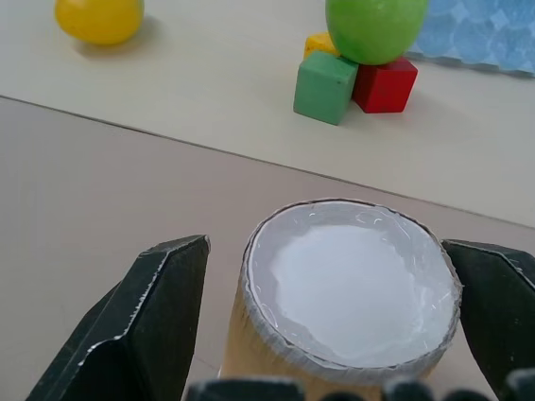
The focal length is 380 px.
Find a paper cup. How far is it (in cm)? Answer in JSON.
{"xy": [347, 305], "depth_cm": 8.4}
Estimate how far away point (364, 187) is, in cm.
27.4
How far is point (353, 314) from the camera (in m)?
0.08
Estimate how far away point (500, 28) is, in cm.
46.1
